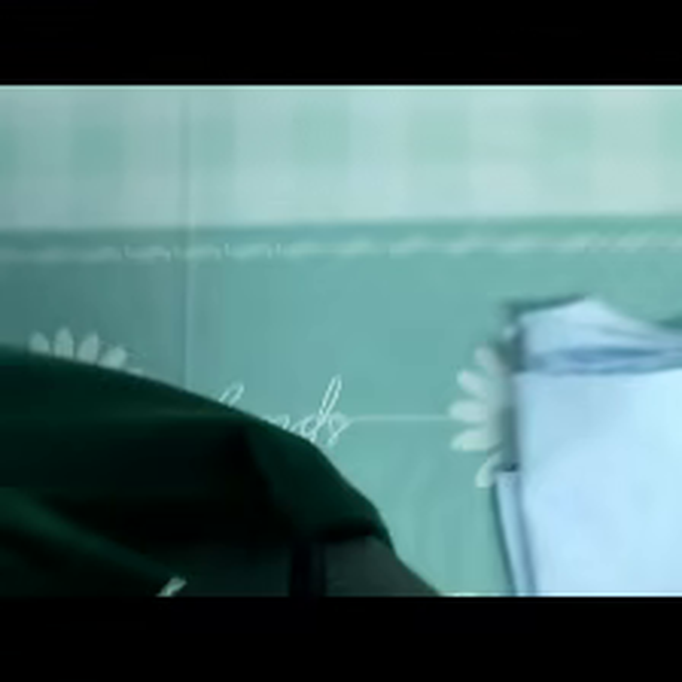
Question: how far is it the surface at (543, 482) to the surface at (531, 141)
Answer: Around 22cm.

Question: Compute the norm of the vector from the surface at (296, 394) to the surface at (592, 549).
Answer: Around 21cm.

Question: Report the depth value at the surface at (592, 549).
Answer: Around 43cm.

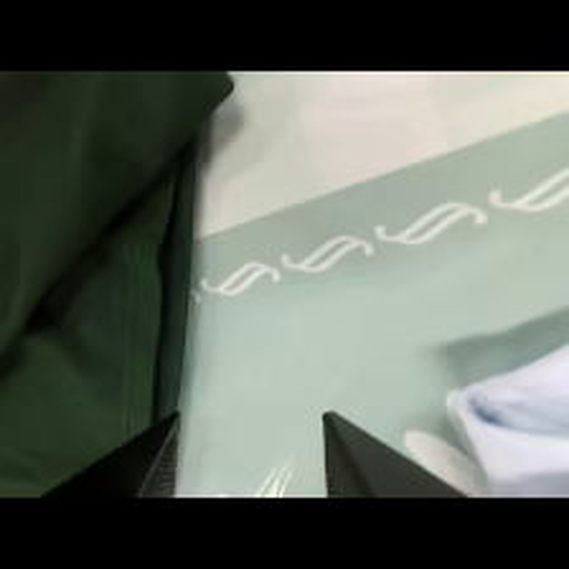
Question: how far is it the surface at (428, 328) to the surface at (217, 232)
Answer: Around 9cm.

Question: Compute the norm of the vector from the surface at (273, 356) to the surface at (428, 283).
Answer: Around 7cm.

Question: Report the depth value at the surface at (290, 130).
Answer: Around 20cm.

